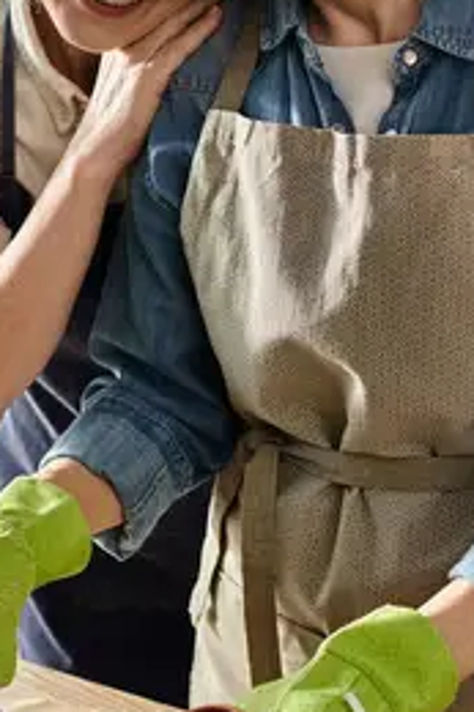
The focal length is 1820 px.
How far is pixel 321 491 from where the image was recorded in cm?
150

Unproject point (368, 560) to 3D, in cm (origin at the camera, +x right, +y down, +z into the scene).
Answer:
(11, 17, 148)

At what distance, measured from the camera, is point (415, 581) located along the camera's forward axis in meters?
1.48

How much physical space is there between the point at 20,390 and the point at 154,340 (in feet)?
0.74

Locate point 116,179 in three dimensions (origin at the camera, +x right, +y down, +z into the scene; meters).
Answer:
(-0.11, -0.16, 1.66)

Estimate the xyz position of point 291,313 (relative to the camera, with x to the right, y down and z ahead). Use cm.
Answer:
(4, -3, 143)

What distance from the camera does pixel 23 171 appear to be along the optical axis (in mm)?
1804

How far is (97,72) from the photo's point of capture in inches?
69.9

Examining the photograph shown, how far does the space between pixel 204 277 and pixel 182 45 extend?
0.73ft

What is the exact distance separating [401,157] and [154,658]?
2.65 feet

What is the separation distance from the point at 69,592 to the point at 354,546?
0.57 m

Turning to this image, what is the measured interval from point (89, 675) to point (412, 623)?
81cm

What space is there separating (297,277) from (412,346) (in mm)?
107

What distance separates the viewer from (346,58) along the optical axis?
1.46 metres

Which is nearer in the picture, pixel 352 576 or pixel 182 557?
pixel 352 576

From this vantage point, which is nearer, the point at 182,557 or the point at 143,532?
the point at 143,532

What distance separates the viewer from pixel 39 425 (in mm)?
1970

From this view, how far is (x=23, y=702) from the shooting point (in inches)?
60.6

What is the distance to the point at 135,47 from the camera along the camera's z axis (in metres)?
1.62

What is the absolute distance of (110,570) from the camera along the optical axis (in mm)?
1972
